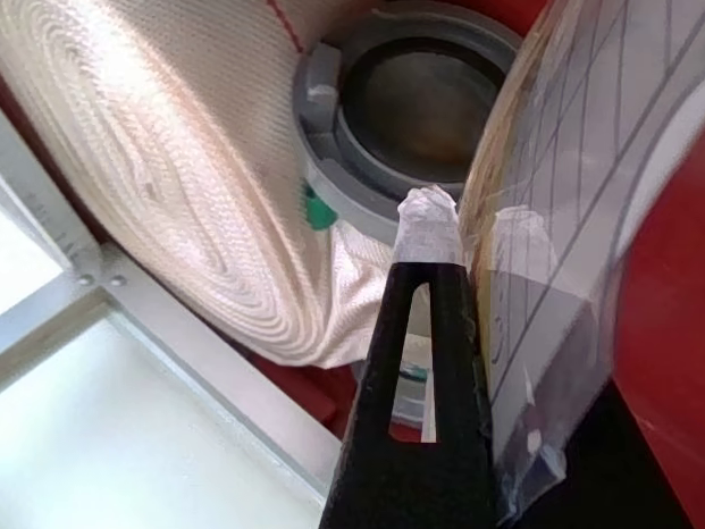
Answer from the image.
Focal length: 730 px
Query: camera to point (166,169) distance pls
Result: 35.2 cm.
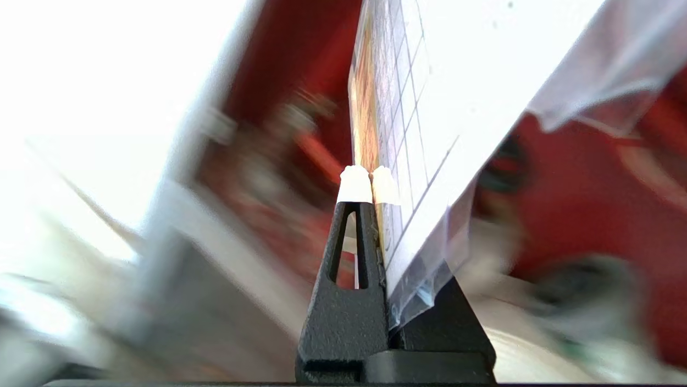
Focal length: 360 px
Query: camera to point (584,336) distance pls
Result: 36.1 cm.
